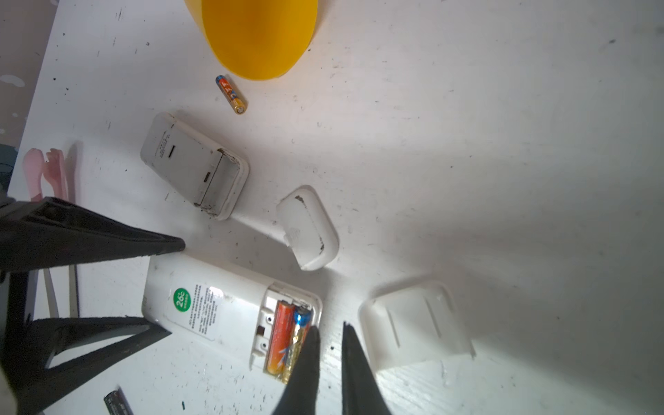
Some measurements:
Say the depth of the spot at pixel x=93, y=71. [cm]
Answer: 33.4 cm.
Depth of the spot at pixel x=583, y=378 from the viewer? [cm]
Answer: 10.6 cm.
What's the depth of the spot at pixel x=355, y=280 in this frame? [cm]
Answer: 15.3 cm.
